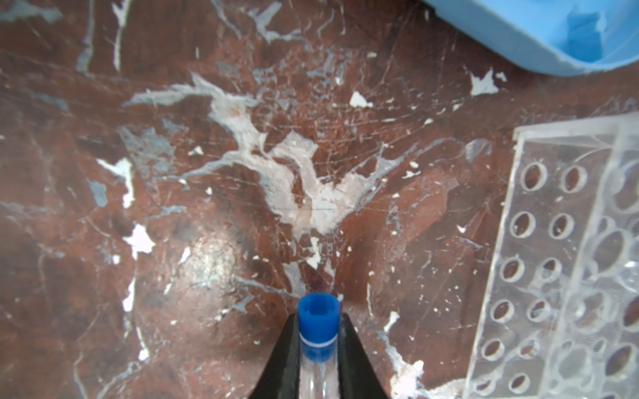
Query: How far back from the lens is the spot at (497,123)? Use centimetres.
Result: 9.0 centimetres
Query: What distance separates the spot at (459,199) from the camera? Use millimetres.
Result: 94 millimetres
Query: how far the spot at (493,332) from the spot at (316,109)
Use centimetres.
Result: 12.8 centimetres
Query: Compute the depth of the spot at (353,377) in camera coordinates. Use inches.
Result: 2.4 inches
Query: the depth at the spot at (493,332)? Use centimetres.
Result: 10.8 centimetres
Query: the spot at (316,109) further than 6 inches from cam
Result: No
